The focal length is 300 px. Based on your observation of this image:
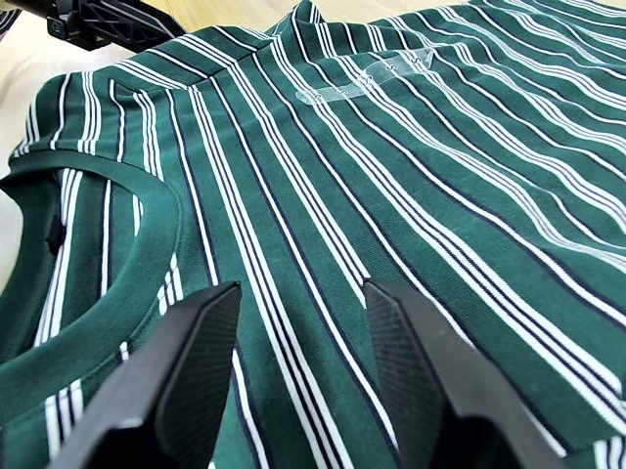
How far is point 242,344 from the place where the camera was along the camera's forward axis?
0.405ft

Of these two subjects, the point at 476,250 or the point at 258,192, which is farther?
the point at 258,192

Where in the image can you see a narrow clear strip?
[367,78]

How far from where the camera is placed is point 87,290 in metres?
0.142

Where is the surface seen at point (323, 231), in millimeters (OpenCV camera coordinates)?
(6, -11, 153)

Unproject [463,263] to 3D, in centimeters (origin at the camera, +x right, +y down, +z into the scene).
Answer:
(6.7, 0.5, 13.1)

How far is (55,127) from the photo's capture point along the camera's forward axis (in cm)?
21.5

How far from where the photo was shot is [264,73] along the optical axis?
0.248 m

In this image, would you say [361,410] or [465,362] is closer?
[465,362]

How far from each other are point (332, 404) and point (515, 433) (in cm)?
7.1

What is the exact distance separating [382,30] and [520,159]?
0.598 ft

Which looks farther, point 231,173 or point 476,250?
point 231,173

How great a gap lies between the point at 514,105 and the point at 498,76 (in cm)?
3.6

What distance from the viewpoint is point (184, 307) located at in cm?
7.6

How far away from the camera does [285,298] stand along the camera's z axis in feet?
0.438

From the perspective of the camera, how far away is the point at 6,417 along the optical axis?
106 mm

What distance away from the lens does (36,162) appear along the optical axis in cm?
19.1

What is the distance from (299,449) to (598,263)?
5.25 inches
